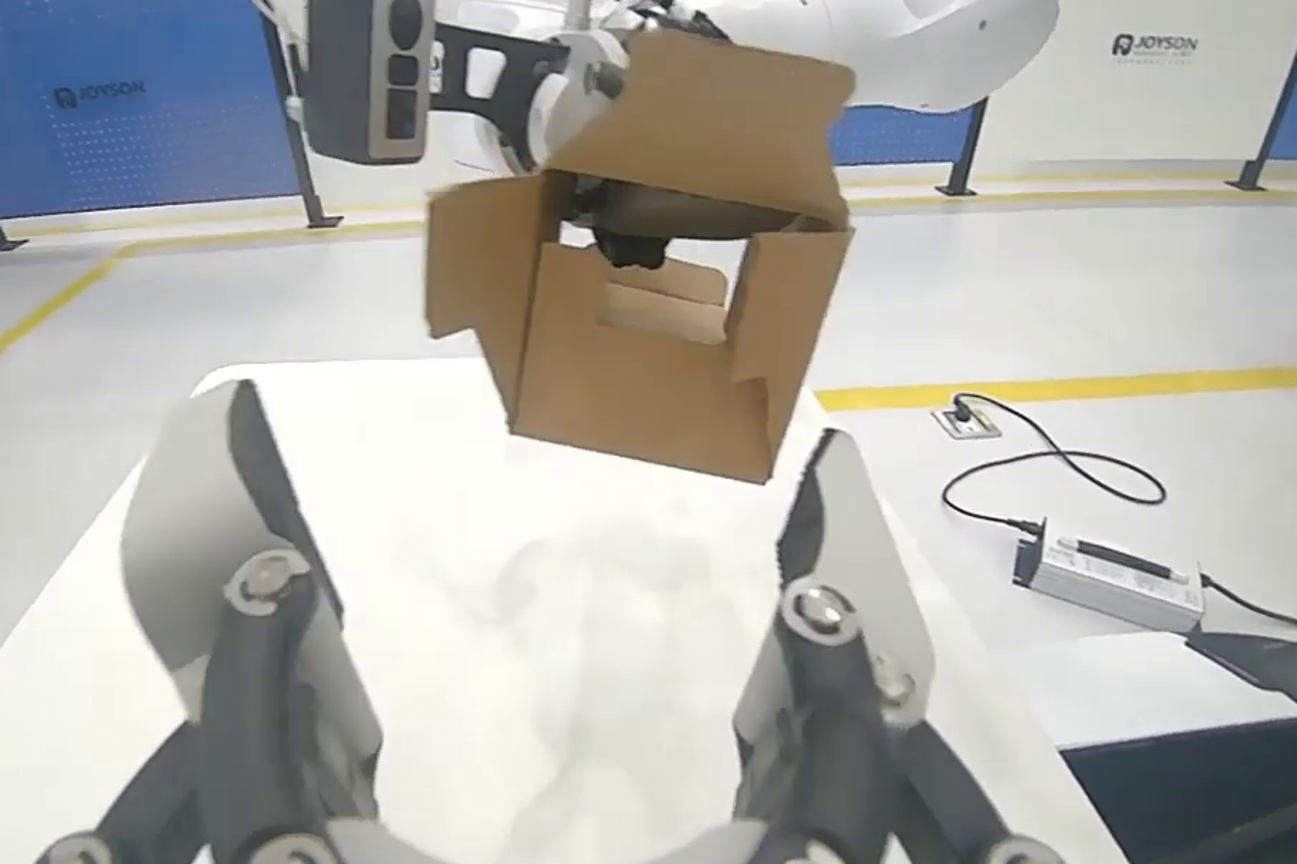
How wide is the carton where the fingers would close on it? No need to be exact.
0.10 m.
